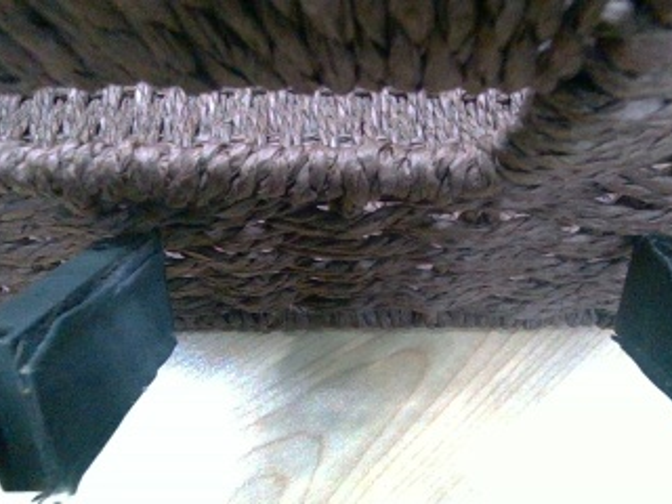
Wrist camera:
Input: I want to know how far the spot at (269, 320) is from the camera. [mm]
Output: around 123 millimetres
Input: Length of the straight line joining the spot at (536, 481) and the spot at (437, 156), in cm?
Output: around 9.7 centimetres
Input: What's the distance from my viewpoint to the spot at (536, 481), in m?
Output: around 0.114 metres
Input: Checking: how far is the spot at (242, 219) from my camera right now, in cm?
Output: around 7.8 centimetres
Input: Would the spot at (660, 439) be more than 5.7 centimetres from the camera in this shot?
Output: yes
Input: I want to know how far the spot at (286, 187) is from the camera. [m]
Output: around 0.067 metres
